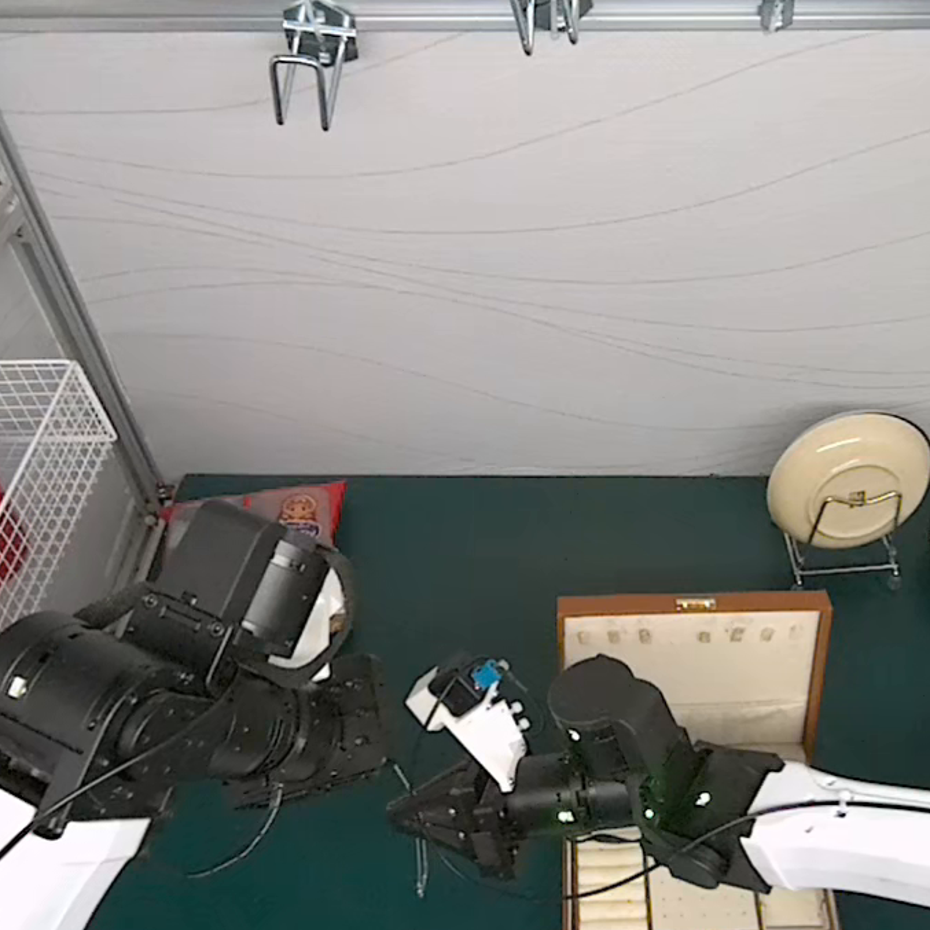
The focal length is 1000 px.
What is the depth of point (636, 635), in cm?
87.1
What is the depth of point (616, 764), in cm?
62.8
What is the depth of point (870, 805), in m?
0.57
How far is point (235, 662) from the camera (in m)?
0.44
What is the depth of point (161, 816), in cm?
41.2
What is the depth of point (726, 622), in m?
0.87
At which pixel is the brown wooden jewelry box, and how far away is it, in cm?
(767, 664), 88.9 cm
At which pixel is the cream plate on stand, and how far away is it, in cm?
(855, 480), 103.2 cm
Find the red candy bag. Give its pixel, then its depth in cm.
(315, 510), 114.2 cm
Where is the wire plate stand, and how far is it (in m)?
(852, 535), 1.084 m
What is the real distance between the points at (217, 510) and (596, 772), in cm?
29.5
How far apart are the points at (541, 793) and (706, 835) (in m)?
0.13
